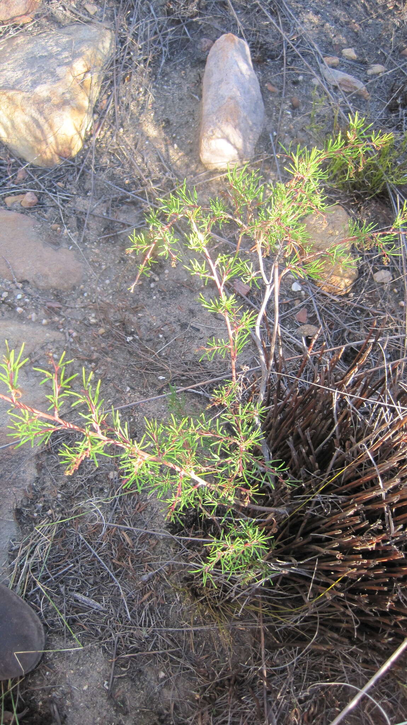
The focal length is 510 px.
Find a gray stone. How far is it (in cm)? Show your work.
Position in the image: (230, 105)
Endpoints: (226, 167), (231, 34)
Apparent span = sqrt((231 - 226)^2 + (167 - 34)^2) = 133 px
True span ≈ 20.0 cm
Depth = focal length * true span / apparent span = 510 * 20.0 / 133 = 76.7 cm
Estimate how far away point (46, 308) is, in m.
0.669
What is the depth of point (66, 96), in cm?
76.8
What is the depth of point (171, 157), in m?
0.788
